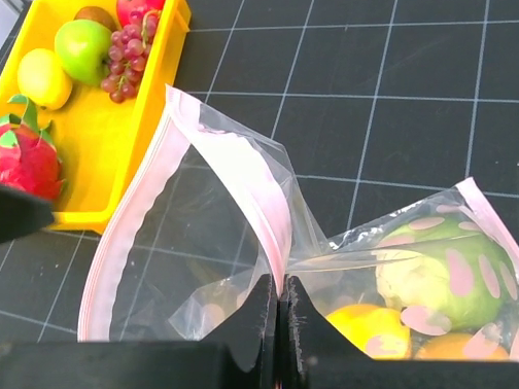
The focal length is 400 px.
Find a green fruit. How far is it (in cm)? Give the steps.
Pixel: (82, 41)
Endpoints: (78, 80), (85, 20)
Size in pixels = √((85 - 78)² + (80 - 20)²) = 60 px
True size ≈ 7.6 cm
Distance from the camera = focal length · true size / size in pixels = 400 · 7.6 / 60 = 50.7 cm
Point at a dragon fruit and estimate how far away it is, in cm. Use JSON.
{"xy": [25, 163], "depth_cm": 45.2}
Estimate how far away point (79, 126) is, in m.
0.552
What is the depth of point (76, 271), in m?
0.470
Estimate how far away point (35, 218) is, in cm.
19.8
